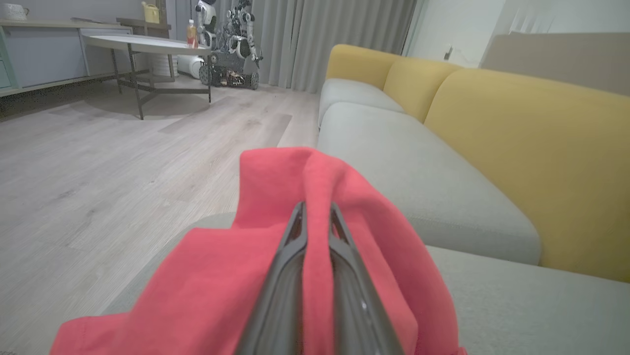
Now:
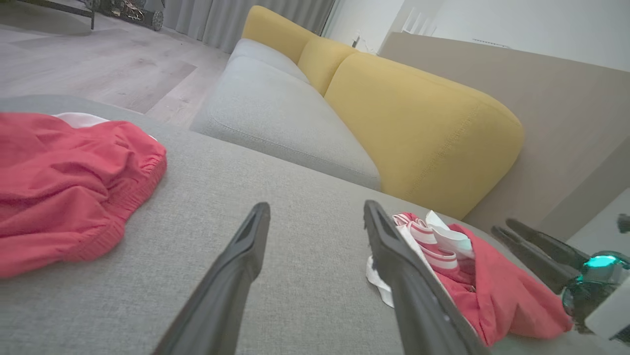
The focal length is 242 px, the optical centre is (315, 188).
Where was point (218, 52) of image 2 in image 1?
[305, 95]
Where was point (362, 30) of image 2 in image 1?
[454, 40]
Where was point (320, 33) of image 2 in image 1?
[400, 52]
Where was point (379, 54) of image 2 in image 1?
[483, 64]
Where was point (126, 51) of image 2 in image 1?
[237, 116]
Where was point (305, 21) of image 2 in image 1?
[384, 44]
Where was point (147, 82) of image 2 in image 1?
[257, 142]
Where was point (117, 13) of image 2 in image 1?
[224, 82]
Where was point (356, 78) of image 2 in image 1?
[467, 102]
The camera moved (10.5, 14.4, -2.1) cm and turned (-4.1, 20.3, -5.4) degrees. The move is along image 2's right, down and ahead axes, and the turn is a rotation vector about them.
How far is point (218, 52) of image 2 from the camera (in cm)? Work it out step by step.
In image 1: (305, 95)
Lens distortion: small
Corrected for the turn = (305, 95) rotated by (4.1, -20.3, 5.4) degrees = (223, 61)
Disparity in y = 61 - 52 = 9 px, too small to triangulate
Depth: about 288.5 cm
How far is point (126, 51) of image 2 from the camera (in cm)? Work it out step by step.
In image 1: (237, 116)
Lens distortion: too large to triangulate
Depth: about 158.9 cm
